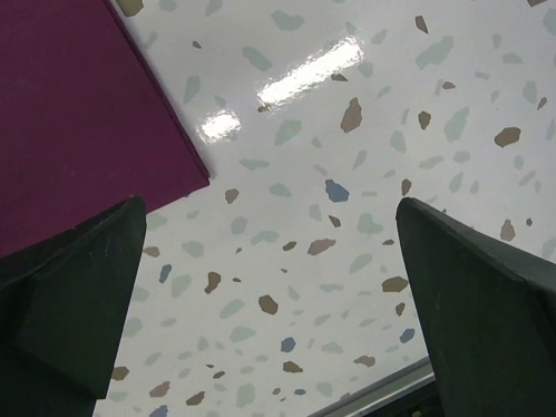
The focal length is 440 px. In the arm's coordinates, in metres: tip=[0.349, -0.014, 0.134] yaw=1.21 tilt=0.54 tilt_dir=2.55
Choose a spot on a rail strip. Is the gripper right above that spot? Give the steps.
Rail strip: pixel (401, 389)
Going straight down, the gripper lands at: (245, 114)
Error right in the picture ≈ 0.129 m
Error up in the picture ≈ -0.255 m
Picture right, in the arm's axes = (cos(yaw), sin(yaw)) = (cos(1.21), sin(1.21)) = (0.353, 0.936)
Picture up, in the arm's axes = (-sin(yaw), cos(yaw)) = (-0.936, 0.353)
Move = error right × picture right + error up × picture up = 0.129 × (0.353, 0.936) + (-0.255) × (-0.936, 0.353) = (0.284, 0.031) m
New position = tip + move = (0.349, -0.014) + (0.284, 0.031) = (0.633, 0.017) m
Length of the move = √(0.284² + 0.031²) = 0.286 m
Lined up (within 0.02 m)? 0.286 ≥ 0.02, so no
